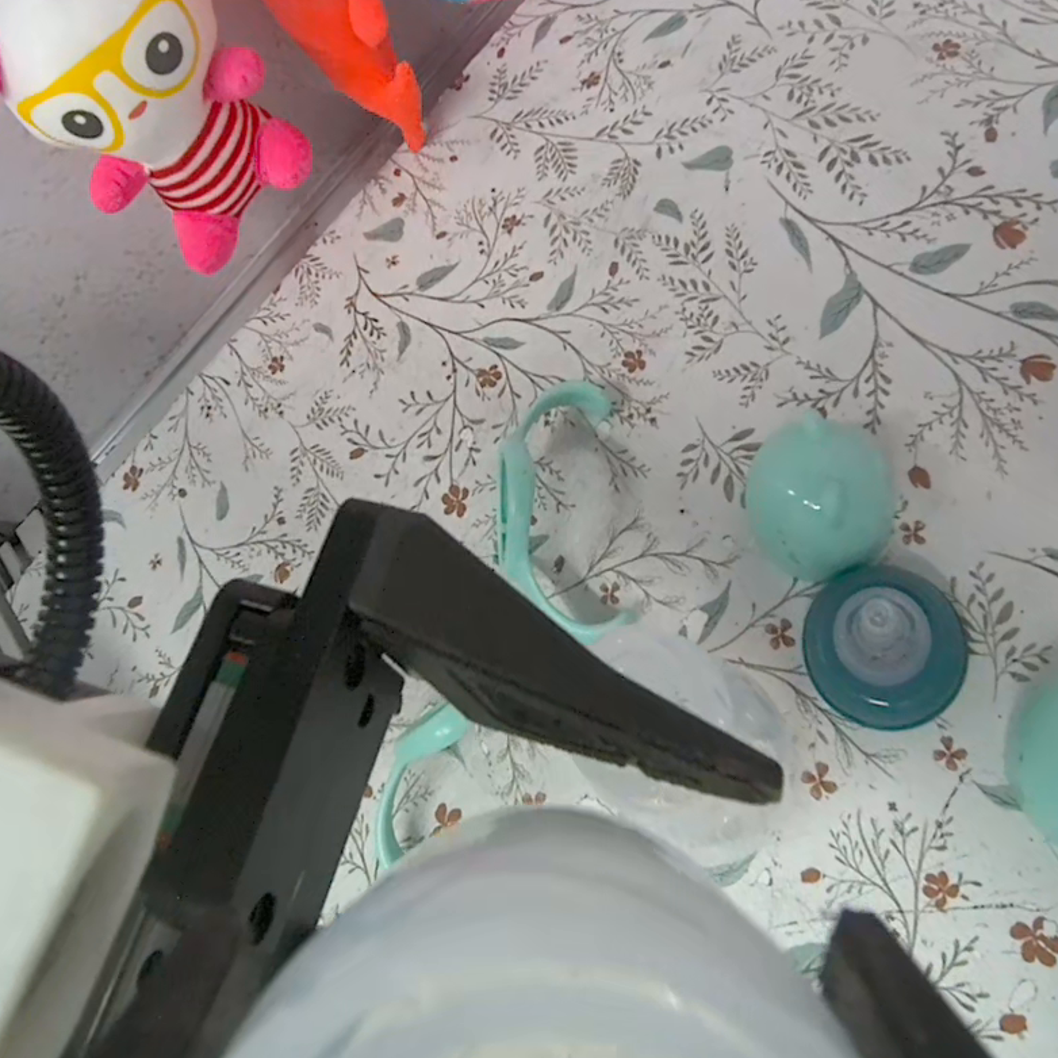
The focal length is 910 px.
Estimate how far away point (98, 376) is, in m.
0.706
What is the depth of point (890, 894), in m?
0.372
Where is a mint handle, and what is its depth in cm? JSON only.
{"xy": [517, 503], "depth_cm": 44.1}
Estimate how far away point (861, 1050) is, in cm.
8.0
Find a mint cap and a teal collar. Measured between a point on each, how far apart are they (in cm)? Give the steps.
Mint cap: pixel (819, 499), depth ≈ 39.9 cm
Teal collar: pixel (885, 643), depth ≈ 37.5 cm
Gap in the image plane ≈ 5.8 cm
Depth gap = 39.9 − 37.5 = 2.4 cm
Distance = √(gap in the image plane² + depth gap²) = √(5.8² + 2.4²) = 6.3 cm
